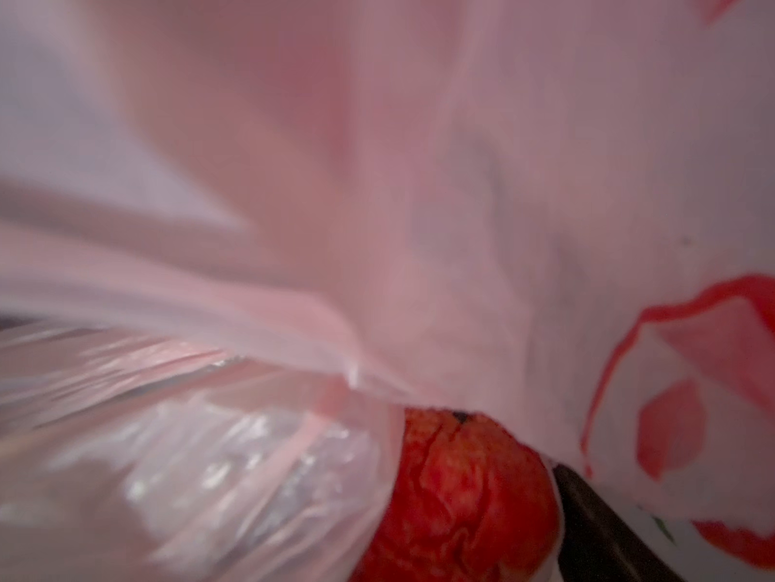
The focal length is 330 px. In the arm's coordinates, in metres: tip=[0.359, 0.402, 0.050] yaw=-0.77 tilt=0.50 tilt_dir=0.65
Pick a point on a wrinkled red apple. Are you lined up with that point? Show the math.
Wrinkled red apple: at (465, 503)
Going straight down, the gripper lands at: (438, 479)
Error right in the image ≈ 0.006 m
Error up in the image ≈ 0.004 m
Image right, in the arm's axes = (cos(yaw), sin(yaw)) = (cos(-0.77), sin(-0.77)) = (0.718, -0.696)
Image up, in the arm's axes = (-sin(yaw), cos(yaw)) = (0.696, 0.718)
Move = error right · image right + error up · image up = 0.006 · (0.718, -0.696) + 0.004 · (0.696, 0.718) = (0.007, -0.001) m
New position = tip + move = (0.359, 0.402) + (0.007, -0.001) = (0.366, 0.401) m
Length of the move = √(0.007² + (-0.001)²) = 0.007 m
Lined up (within 0.02 m)? 0.007 < 0.02, so yes
